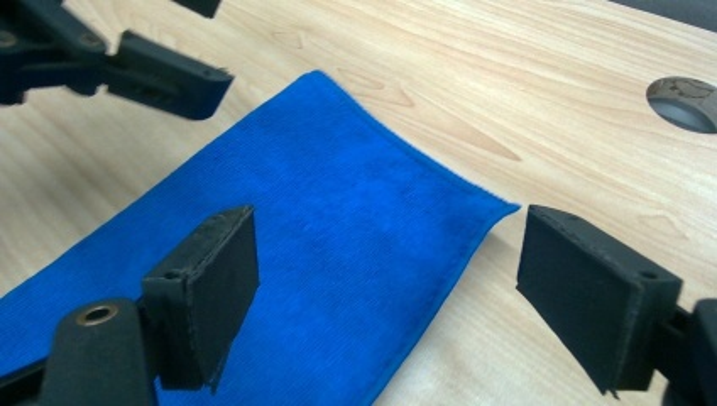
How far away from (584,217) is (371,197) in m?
0.11

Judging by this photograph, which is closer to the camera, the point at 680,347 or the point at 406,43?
the point at 680,347

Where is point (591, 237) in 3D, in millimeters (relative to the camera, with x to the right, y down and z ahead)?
(49, 7, 76)

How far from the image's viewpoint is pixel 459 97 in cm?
23.4

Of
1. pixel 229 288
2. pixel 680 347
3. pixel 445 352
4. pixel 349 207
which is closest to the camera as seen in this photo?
pixel 680 347

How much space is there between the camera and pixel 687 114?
220mm

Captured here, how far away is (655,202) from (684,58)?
5.13 inches

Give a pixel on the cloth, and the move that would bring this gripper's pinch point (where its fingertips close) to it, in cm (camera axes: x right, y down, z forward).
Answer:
(339, 246), offset (-1.8, 1.4, 6.4)

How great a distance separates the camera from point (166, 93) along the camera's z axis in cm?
13.8

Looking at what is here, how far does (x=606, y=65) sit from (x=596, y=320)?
24.1cm

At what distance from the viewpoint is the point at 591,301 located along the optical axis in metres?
0.07

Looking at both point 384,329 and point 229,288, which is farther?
point 384,329

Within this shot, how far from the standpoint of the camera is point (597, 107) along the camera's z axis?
225 mm

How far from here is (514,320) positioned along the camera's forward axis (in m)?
0.16

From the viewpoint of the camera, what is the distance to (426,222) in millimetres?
179

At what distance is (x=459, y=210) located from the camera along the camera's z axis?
17.8 cm

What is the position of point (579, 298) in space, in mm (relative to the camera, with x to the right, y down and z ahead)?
(45, 20, 75)

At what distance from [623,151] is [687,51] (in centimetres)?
11.4
